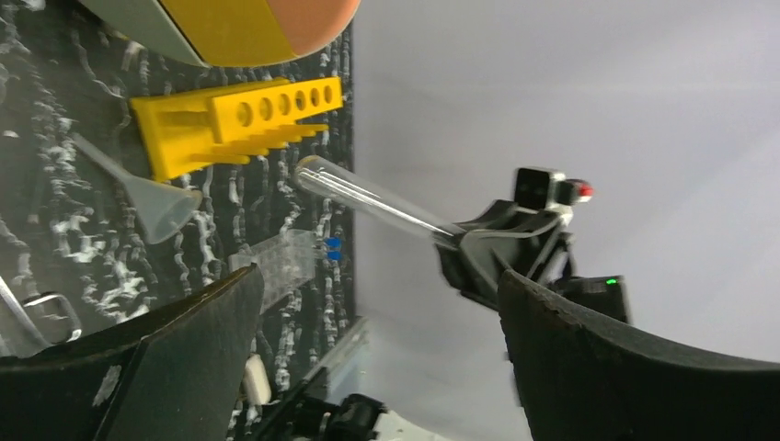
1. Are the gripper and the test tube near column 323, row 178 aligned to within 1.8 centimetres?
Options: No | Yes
No
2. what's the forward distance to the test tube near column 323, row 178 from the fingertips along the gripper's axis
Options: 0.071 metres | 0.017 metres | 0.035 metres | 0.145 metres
0.071 metres
